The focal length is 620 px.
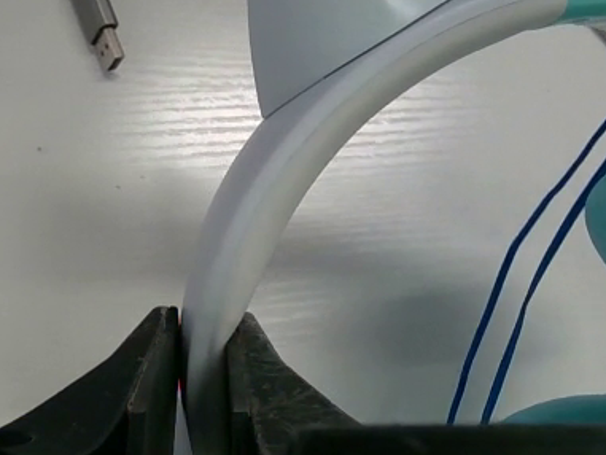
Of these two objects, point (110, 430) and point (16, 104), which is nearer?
point (110, 430)

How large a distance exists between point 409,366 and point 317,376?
40mm

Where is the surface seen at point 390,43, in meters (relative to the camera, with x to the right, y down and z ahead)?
(0.016, -0.034, 0.120)

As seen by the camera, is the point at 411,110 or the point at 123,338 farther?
the point at 411,110

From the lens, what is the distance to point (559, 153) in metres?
0.294

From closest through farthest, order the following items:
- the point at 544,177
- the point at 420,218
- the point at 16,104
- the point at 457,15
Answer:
1. the point at 457,15
2. the point at 16,104
3. the point at 420,218
4. the point at 544,177

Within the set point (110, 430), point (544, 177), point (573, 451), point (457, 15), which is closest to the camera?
point (573, 451)

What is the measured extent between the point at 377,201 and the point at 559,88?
4.10 inches

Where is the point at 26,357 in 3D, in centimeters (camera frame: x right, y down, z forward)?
(-10.1, 4.7, 21.6)

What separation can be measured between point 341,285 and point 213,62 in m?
0.103

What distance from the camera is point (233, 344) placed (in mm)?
117

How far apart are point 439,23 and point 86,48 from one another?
162mm

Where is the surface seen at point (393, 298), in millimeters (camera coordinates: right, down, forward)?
(37, 29, 262)

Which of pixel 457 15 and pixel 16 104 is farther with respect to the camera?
pixel 16 104

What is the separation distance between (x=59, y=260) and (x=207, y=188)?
63mm

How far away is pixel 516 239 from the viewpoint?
0.282 m

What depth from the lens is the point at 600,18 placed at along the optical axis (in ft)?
0.420

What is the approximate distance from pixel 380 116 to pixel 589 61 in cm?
10.8

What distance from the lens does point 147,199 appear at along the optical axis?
23.6 cm

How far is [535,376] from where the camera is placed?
0.911ft

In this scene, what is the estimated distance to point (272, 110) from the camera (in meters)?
0.134

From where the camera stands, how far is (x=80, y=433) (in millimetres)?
73

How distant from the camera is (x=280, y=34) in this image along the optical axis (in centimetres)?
12.9
